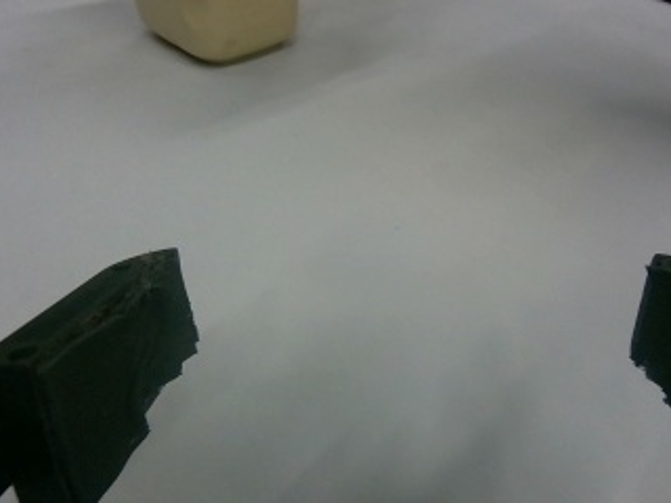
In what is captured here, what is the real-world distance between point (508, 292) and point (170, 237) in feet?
0.455

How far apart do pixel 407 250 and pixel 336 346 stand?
0.185 feet

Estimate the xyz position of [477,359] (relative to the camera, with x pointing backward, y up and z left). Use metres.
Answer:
(-0.160, -0.039, -0.051)

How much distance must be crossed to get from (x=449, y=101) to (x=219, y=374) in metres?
0.217

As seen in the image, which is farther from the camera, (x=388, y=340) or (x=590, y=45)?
(x=590, y=45)

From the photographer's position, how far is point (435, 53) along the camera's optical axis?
32.7 cm

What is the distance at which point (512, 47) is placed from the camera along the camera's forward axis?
1.143 feet

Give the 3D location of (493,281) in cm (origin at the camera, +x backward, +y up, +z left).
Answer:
(-18.5, -1.3, -6.6)

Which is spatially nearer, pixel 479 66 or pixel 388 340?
pixel 388 340

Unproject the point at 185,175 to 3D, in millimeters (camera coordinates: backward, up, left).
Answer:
(-215, 35, 69)

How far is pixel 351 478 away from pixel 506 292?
9.6 cm

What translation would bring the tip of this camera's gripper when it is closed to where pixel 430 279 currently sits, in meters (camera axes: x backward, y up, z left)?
(-0.070, -0.004, -0.021)

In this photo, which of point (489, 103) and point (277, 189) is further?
point (489, 103)

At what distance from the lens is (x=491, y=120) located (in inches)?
10.66

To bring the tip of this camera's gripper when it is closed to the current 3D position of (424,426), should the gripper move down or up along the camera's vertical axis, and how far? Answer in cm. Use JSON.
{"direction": "down", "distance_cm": 4.8}

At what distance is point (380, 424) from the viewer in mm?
142

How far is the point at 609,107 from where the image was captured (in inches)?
11.58

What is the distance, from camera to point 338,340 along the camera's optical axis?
161 millimetres

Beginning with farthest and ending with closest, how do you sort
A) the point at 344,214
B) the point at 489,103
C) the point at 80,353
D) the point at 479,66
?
1. the point at 479,66
2. the point at 489,103
3. the point at 344,214
4. the point at 80,353

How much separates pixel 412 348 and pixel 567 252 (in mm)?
93

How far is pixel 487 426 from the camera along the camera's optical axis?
14.4 centimetres

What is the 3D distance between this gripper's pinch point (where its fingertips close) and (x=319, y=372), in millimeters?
57

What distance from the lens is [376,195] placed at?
21.6 cm

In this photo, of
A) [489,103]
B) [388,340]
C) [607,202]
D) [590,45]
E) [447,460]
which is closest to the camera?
[447,460]

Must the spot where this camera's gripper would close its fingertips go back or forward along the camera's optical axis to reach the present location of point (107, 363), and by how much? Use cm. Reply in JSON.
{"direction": "back", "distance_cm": 4.5}

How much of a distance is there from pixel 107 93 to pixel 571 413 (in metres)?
0.271

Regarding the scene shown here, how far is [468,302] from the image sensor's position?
0.177 metres
